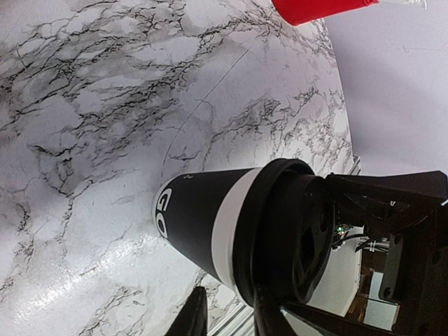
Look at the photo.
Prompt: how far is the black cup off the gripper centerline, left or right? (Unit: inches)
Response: The side offset from the fingertips to the black cup works out to 0.4 inches right.

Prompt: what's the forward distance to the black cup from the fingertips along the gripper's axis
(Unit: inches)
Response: Along the gripper's pointing direction, the black cup lies ahead of the fingertips by 0.6 inches.

